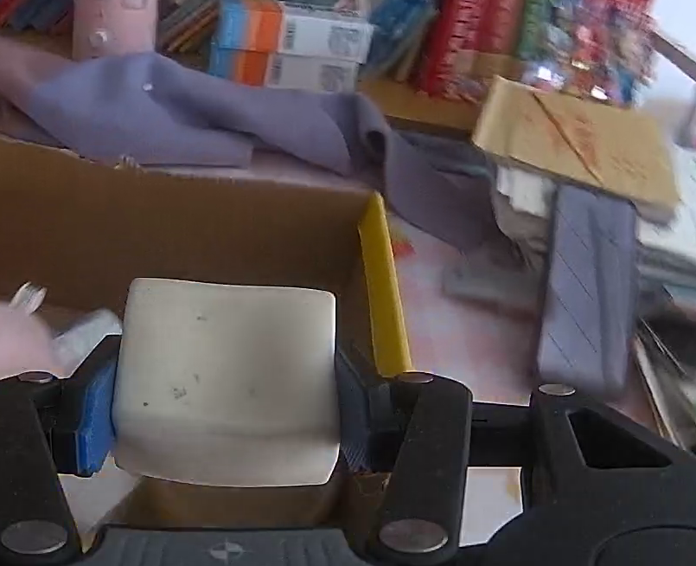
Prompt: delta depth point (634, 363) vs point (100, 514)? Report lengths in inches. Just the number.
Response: 7.8

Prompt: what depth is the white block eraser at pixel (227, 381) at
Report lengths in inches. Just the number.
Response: 4.8

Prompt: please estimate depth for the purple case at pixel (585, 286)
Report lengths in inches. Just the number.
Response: 17.6

